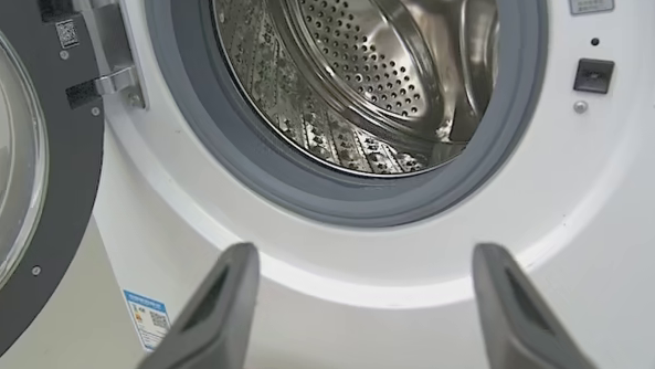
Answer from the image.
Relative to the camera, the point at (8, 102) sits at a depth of 46 centimetres.
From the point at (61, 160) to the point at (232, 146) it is 15 centimetres.
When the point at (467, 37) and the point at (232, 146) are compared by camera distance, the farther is the point at (467, 37).
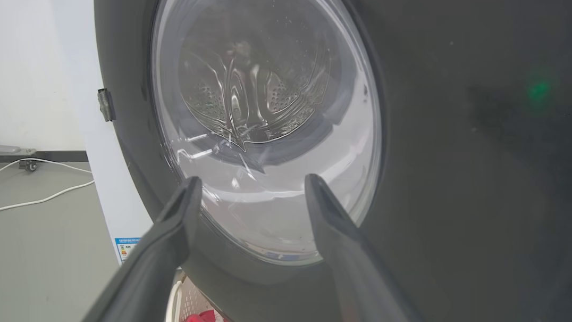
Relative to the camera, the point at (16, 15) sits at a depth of 71 centimetres.
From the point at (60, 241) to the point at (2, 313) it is 21 centimetres.
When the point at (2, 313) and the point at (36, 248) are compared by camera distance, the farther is the point at (36, 248).
